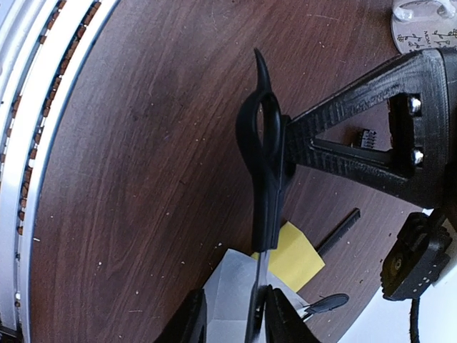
Query: What planar nudge makes the fingers point straight at the scissors seen at (272, 173)? Reply in plain English.
Result: Move the gripper 1.5 cm to the right and 4.6 cm up.
Query: Guess how far the scissors seen at (272, 173) is from the lens. Reply in plain English.
Result: Looks like 9.8 cm.
